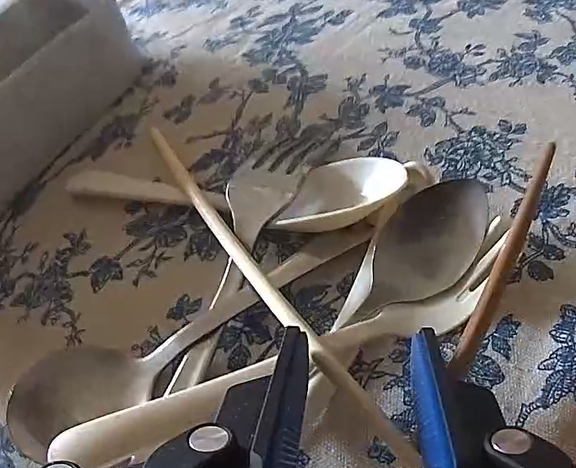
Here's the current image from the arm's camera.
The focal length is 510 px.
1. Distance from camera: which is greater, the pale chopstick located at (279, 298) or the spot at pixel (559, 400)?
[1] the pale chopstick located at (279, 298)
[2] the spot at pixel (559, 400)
[1] the pale chopstick located at (279, 298)
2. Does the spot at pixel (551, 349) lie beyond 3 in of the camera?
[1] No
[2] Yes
[2] Yes
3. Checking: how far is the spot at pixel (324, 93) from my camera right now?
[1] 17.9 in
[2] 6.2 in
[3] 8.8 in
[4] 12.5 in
[3] 8.8 in
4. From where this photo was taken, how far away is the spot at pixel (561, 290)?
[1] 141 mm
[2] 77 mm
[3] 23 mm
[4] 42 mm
[1] 141 mm
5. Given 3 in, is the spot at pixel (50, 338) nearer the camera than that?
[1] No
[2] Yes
[1] No
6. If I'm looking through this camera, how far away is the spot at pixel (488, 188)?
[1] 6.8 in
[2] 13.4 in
[1] 6.8 in
